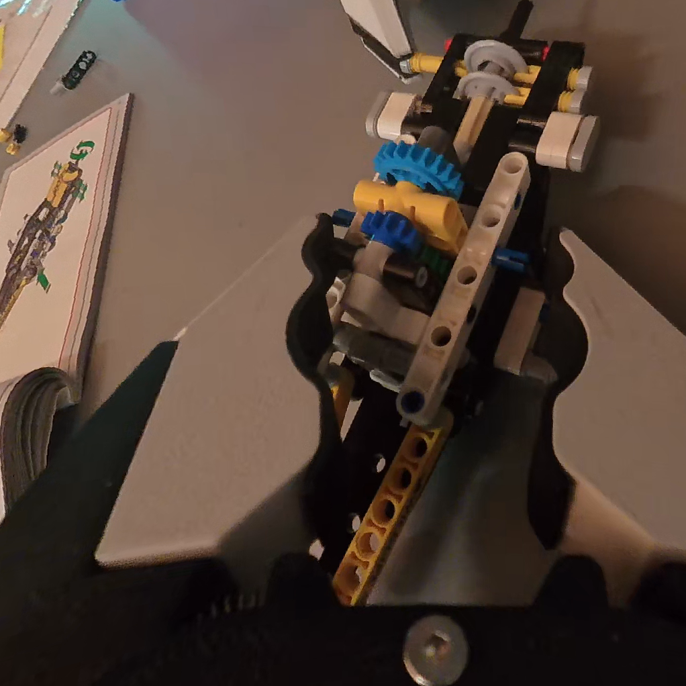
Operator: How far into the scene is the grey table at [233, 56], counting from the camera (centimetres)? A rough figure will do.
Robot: 30 centimetres.
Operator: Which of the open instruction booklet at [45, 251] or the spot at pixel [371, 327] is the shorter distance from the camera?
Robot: The spot at pixel [371, 327].
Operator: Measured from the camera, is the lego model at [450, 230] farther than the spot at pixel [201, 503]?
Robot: Yes.
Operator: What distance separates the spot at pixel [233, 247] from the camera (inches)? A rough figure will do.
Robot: 10 inches.
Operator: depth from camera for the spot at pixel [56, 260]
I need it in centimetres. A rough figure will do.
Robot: 33 centimetres.
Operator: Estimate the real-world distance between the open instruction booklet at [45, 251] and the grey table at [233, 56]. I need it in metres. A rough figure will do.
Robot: 0.16 metres.
